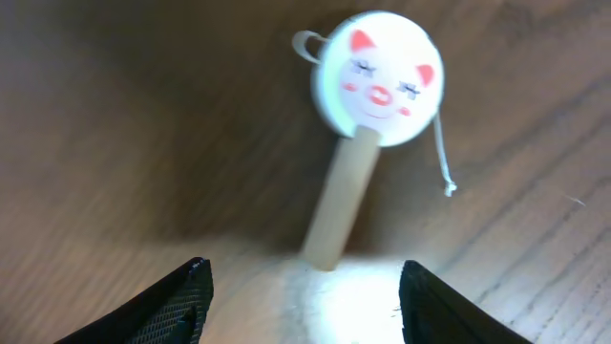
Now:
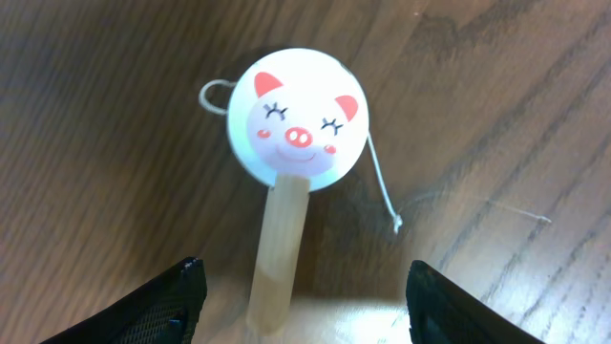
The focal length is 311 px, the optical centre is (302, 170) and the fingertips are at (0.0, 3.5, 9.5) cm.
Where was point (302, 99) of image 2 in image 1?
[389, 61]
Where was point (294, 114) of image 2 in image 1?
[380, 74]
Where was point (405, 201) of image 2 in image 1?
[457, 171]
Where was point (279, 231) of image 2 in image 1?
[349, 176]
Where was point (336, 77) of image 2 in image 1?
[420, 46]
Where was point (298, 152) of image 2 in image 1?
[377, 109]
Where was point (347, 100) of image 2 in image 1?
[427, 70]
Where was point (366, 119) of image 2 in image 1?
[439, 90]
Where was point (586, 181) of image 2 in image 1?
out of view
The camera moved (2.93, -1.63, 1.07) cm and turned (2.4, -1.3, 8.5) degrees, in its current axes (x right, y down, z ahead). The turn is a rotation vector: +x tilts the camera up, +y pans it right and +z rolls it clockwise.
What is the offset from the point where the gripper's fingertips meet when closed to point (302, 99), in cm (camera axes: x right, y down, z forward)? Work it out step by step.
Match in image 1: (389, 61)
Lens distortion: small
Without the rotation = (389, 61) rotated by (-2.4, 1.3, -8.5) degrees = (379, 63)
Parallax in x = 379 − 302 = 77 px
Pixels from centre = 379 − 302 = 77 px
Depth = (focal length × move right − pixels from centre × move ahead) / parallax = (311 × 2.93 − 77 × 1.07) / 77 = (911.23 − 82.39) / 77 = 828.84 / 77 = 10.8 cm
Right of the camera = (x − centre x) × depth / focal length = (302 − 302) × 10.8 / 311 = 0.0 cm
Down from the camera = (y − centre y) × depth / focal length = (99 − 170) × 10.8 / 311 = -2.5 cm
From the fingertips = (right, down, depth) − fingertips = (0.0, -2.5, 10.8) − (0.0, 3.5, 9.5) = (0.0, -6.0, 1.3) cm
Would the fingertips close on that exact spot? no
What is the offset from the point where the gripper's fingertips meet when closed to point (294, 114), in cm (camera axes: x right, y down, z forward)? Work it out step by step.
Match in image 1: (380, 74)
Lens distortion: small
Without the rotation = (380, 74) rotated by (-2.4, 1.3, -8.5) degrees = (372, 77)
Parallax in x = 372 − 294 = 78 px
Pixels from centre = 372 − 302 = 70 px
Depth = (focal length × move right − pixels from centre × move ahead) / parallax = (311 × 2.93 − 70 × 1.07) / 78 = (911.23 − 74.9) / 78 = 836.33 / 78 = 10.7 cm
Right of the camera = (x − centre x) × depth / focal length = (294 − 302) × 10.7 / 311 = -0.3 cm
Down from the camera = (y − centre y) × depth / focal length = (114 − 170) × 10.7 / 311 = -1.9 cm
From the fingertips = (right, down, depth) − fingertips = (-0.3, -1.9, 10.7) − (0.0, 3.5, 9.5) = (-0.3, -5.4, 1.2) cm
Would the fingertips close on that exact spot? no
